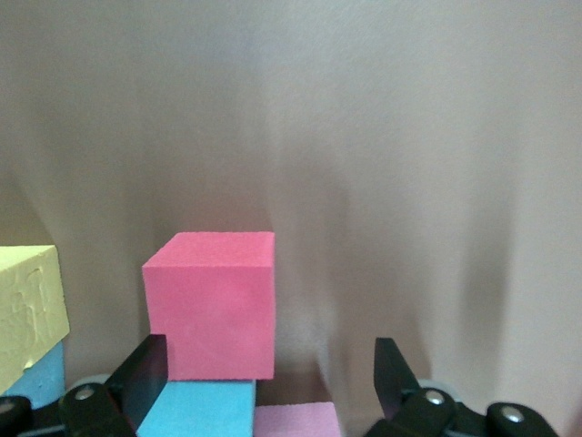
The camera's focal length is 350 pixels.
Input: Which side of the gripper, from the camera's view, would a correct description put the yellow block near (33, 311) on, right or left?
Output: left
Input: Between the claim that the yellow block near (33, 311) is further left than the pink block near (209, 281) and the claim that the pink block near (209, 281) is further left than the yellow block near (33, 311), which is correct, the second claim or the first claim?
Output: the first claim
